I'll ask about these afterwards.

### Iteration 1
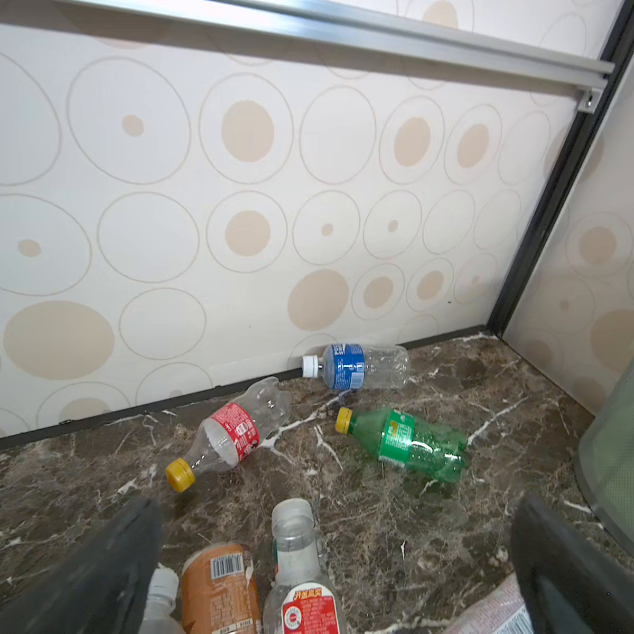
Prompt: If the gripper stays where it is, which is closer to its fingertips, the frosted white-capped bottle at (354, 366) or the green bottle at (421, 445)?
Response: The green bottle.


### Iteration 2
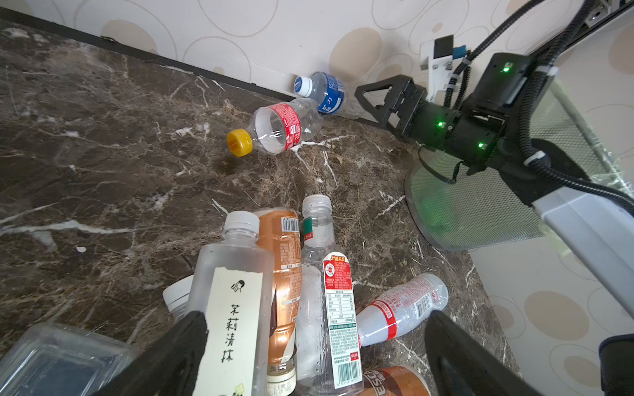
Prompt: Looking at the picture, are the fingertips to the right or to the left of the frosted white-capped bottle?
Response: Left.

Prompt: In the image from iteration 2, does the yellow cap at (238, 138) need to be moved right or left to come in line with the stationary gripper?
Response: Right.

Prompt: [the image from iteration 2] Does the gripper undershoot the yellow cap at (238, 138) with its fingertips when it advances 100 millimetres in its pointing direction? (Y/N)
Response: Y.

